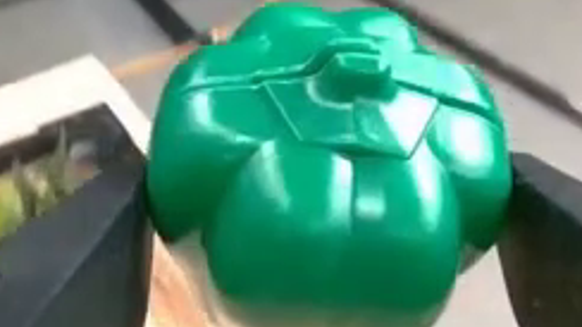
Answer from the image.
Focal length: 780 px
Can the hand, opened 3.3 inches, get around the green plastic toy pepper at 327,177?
Yes.
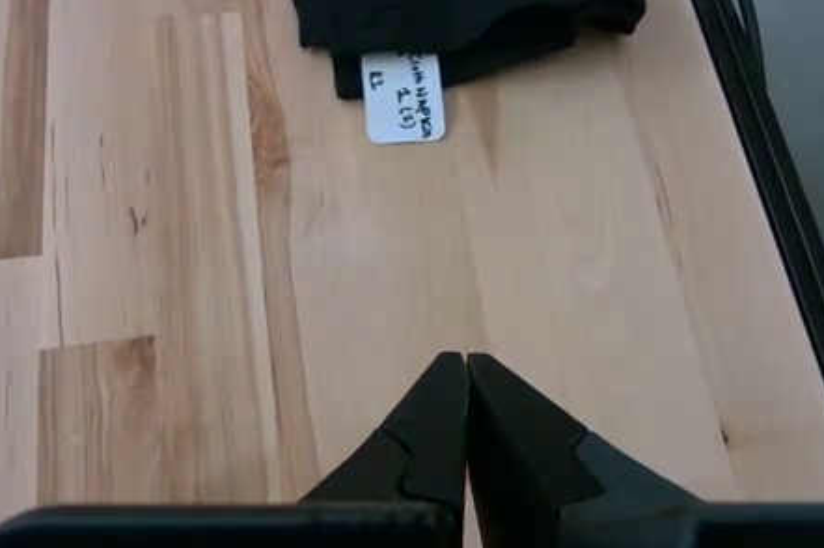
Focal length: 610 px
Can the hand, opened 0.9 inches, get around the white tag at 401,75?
No.
